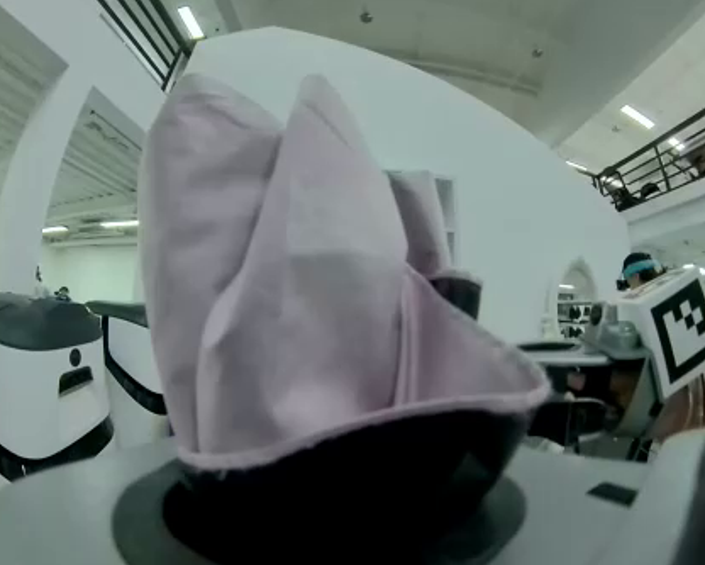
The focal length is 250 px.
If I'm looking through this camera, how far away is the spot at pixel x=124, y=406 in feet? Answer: 2.4 feet
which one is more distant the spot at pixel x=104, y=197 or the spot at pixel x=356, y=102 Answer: the spot at pixel x=104, y=197
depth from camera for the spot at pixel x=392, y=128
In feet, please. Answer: 5.1 feet
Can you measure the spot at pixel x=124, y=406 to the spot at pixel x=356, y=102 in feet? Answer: 7.2 feet
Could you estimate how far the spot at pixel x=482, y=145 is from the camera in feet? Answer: 5.3 feet
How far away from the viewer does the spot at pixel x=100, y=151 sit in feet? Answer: 5.2 feet
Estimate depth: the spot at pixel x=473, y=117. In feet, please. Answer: 5.4 feet
